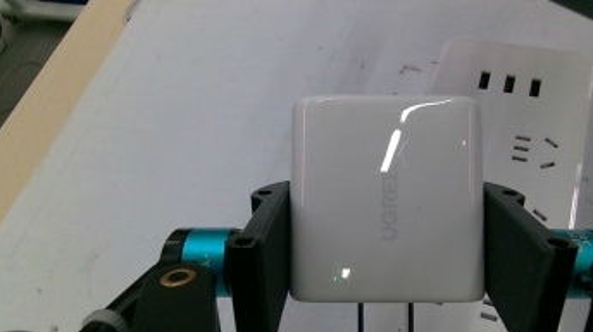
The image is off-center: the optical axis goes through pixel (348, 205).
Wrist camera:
Using a camera-centered coordinate system with x forward, y left, z up, where is the white charger plug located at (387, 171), in inches?
(3.2, -0.3, 0.3)
